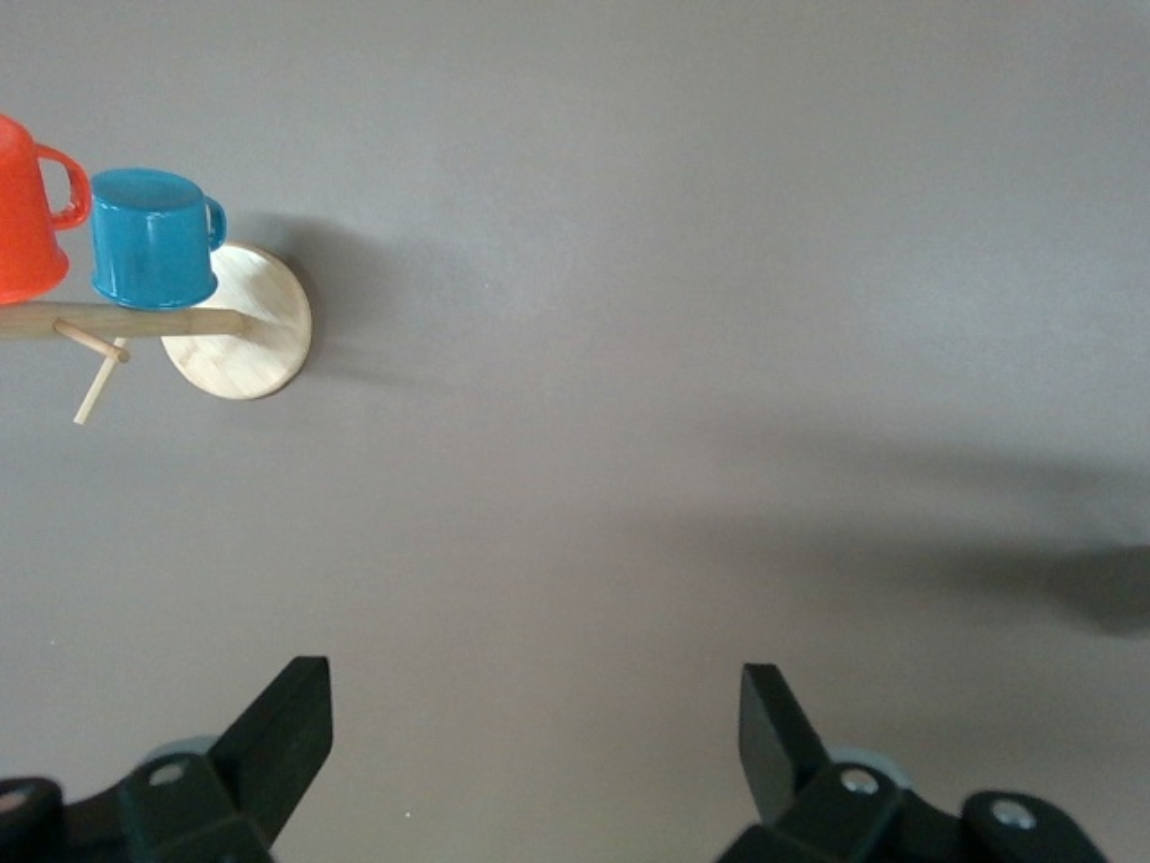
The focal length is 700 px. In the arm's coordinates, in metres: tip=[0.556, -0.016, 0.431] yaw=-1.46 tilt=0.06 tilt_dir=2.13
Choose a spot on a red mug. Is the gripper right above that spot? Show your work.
Red mug: pixel (33, 261)
Spot straight below the gripper: (596, 453)
Offset right in the picture ~ -0.262 m
Offset up in the picture ~ 0.133 m
Picture right, in the arm's axes = (cos(yaw), sin(yaw)) = (cos(-1.46), sin(-1.46)) = (0.111, -0.994)
Picture up, in the arm's axes = (-sin(yaw), cos(yaw)) = (0.994, 0.111)
Move = offset right * picture right + offset up * picture up = -0.262 * (0.111, -0.994) + 0.133 * (0.994, 0.111) = (0.103, 0.275) m
Target = tip + move = (0.556, -0.016) + (0.103, 0.275) = (0.659, 0.259) m
Distance to move = sqrt(0.103**2 + 0.275**2) = 0.294 m
Lined up (within 0.02 m)? 0.294 >= 0.02, so no
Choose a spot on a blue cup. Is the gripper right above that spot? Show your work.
Blue cup: pixel (157, 229)
Spot straight below the gripper: (596, 453)
Offset right in the picture ~ -0.268 m
Offset up in the picture ~ 0.167 m
Picture right, in the arm's axes = (cos(yaw), sin(yaw)) = (cos(-1.46), sin(-1.46)) = (0.111, -0.994)
Picture up, in the arm's axes = (-sin(yaw), cos(yaw)) = (0.994, 0.111)
Move = offset right * picture right + offset up * picture up = -0.268 * (0.111, -0.994) + 0.167 * (0.994, 0.111) = (0.136, 0.285) m
Target = tip + move = (0.556, -0.016) + (0.136, 0.285) = (0.692, 0.269) m
Distance to move = sqrt(0.136**2 + 0.285**2) = 0.316 m
Lined up (within 0.02 m)? 0.316 >= 0.02, so no
